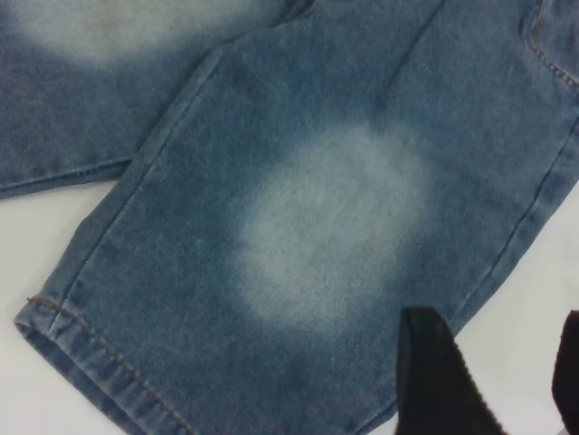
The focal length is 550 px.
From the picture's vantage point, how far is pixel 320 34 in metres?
0.385

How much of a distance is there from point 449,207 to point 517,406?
136 millimetres

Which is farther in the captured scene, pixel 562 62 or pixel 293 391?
pixel 562 62

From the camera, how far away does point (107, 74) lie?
350mm

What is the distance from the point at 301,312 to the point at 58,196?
6.28 inches

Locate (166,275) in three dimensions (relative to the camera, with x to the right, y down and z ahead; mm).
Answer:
(-76, 30, 326)

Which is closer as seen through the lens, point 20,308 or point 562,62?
point 20,308

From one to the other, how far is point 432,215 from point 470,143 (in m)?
0.064

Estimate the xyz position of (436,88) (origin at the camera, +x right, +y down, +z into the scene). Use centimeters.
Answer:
(10.1, -9.8, 40.1)

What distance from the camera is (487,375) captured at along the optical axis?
360 millimetres

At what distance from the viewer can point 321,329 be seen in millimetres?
340

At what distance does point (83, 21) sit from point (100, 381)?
222 millimetres

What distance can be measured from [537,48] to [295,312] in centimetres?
28.0

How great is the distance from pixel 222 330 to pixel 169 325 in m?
0.030

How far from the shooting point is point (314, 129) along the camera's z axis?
0.370m

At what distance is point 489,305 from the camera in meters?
0.373

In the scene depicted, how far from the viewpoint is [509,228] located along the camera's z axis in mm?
387

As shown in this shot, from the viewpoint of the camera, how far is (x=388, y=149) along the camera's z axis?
38.0 cm

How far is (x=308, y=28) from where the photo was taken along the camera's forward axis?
384 mm

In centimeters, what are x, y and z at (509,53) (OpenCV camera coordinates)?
(16.2, -12.9, 42.3)
